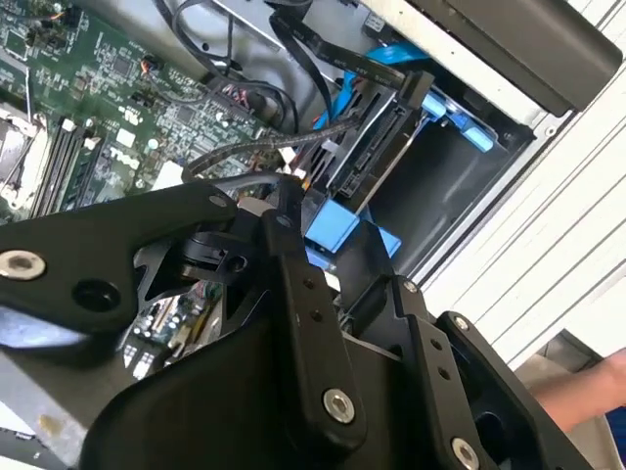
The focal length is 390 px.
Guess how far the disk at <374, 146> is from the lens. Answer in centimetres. About 20.5cm from the camera.
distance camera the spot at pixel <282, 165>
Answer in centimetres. Maybe 30.1cm.
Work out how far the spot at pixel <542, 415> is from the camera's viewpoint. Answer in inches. The depth is 3.6in.
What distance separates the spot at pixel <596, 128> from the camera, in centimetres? About 34.5cm from the camera.
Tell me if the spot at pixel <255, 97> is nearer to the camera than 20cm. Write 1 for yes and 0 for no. 0
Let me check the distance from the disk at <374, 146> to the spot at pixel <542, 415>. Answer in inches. That's roughly 5.8in.
